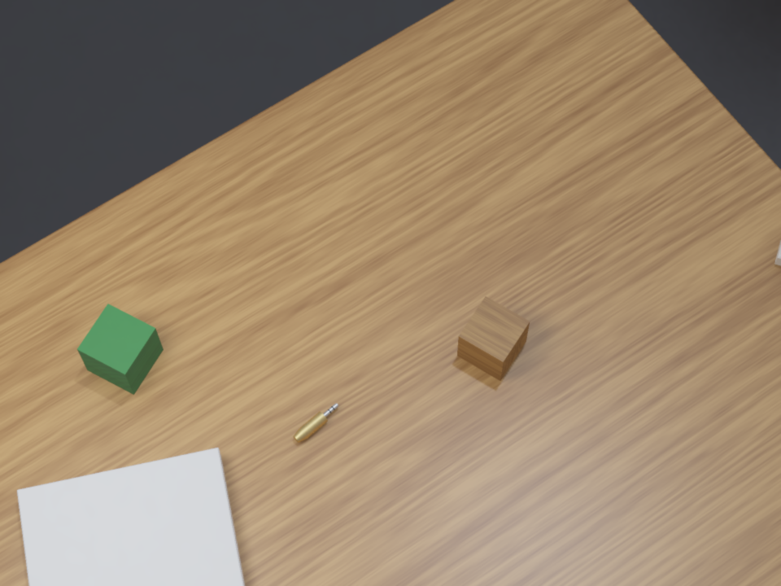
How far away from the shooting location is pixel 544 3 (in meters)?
1.334

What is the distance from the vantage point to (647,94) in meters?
1.296

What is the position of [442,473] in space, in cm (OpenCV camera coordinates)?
(3.8, 13.3, 116.2)

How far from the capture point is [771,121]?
2074 mm

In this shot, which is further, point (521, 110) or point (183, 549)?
point (521, 110)

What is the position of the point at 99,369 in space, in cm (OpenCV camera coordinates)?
(-21.7, 5.7, 117.8)

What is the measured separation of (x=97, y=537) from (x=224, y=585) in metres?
0.099

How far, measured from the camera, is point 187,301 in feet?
4.008

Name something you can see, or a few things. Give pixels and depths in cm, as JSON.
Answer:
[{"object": "block", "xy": [492, 338], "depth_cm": 116.5}, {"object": "cube", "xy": [120, 348], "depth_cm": 116.0}]

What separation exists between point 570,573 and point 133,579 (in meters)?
0.311

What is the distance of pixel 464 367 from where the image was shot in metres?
1.197

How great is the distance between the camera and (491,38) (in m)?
1.320

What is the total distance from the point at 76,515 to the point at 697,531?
1.469 ft

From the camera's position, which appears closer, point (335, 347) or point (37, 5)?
point (335, 347)

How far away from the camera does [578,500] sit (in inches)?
45.37

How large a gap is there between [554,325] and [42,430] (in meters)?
0.394

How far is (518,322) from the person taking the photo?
46.05 inches

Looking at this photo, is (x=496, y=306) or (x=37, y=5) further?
(x=37, y=5)
